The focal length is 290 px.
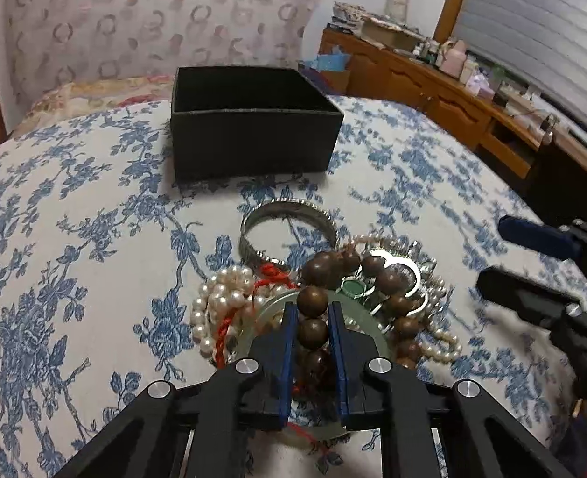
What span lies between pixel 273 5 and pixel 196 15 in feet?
1.789

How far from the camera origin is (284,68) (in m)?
0.274

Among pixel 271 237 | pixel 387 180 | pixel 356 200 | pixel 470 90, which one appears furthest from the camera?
pixel 470 90

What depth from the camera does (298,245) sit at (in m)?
0.185

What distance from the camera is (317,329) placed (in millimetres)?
109

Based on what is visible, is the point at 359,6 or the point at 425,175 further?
the point at 359,6

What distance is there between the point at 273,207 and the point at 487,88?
1.559m

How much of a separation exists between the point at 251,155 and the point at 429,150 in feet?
0.824

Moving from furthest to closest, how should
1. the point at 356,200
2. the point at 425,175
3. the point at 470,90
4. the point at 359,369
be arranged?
the point at 470,90 > the point at 425,175 > the point at 356,200 > the point at 359,369

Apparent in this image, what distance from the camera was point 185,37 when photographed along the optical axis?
1.503 metres

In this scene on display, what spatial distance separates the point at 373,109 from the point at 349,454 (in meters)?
0.426

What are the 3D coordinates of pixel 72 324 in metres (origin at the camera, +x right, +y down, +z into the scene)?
(-0.121, 0.045, 0.117)

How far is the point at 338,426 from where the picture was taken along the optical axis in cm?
11.1

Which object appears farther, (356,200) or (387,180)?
(387,180)

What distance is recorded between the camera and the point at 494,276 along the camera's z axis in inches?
4.10

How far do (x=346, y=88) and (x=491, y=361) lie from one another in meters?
2.027

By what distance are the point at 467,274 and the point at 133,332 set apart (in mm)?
229

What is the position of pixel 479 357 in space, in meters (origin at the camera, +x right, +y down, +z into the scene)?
(0.118, 0.077, 0.145)

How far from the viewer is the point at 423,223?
22.5 centimetres

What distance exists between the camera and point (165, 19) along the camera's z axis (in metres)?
1.330

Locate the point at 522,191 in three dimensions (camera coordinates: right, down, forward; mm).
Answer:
(683, -145, 652)

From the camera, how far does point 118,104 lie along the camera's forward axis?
2.909ft

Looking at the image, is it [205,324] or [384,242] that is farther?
[384,242]
